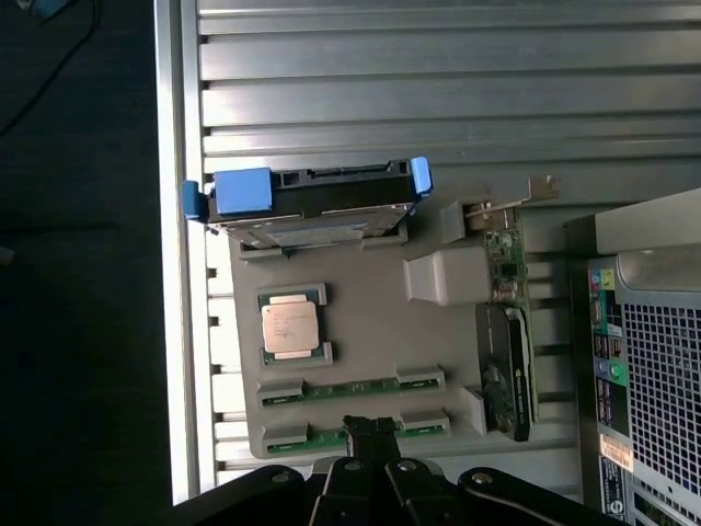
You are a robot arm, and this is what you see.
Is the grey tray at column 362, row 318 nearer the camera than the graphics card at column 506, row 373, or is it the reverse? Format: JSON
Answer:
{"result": "graphics card"}
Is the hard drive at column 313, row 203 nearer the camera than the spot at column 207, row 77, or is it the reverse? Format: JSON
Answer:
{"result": "hard drive at column 313, row 203"}
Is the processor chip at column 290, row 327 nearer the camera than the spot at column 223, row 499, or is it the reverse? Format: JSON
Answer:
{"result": "spot at column 223, row 499"}
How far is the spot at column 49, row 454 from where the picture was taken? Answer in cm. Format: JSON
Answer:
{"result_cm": 117.4}
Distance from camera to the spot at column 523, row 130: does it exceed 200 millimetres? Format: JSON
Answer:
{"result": true}
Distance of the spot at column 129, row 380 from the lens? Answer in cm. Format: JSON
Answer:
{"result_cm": 118.0}
